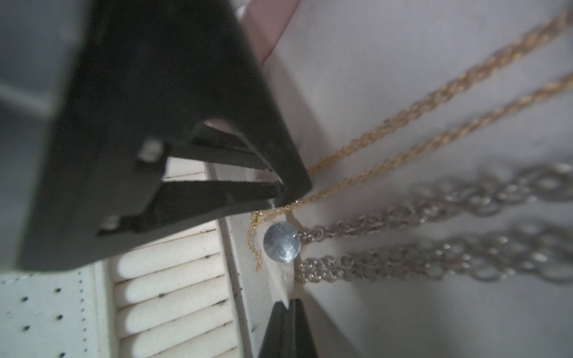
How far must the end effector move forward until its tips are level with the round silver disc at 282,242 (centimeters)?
1.2 cm
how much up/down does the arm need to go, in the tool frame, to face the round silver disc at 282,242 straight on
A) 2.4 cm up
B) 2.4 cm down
A) 2.4 cm up
